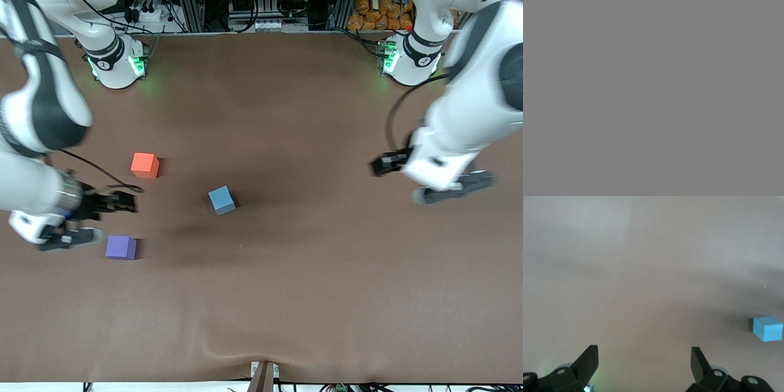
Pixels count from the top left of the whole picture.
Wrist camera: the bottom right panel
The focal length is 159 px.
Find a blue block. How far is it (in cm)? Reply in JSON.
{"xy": [767, 328], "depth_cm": 49.4}
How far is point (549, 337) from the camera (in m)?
0.610
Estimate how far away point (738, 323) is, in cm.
56.0
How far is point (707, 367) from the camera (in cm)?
11.6
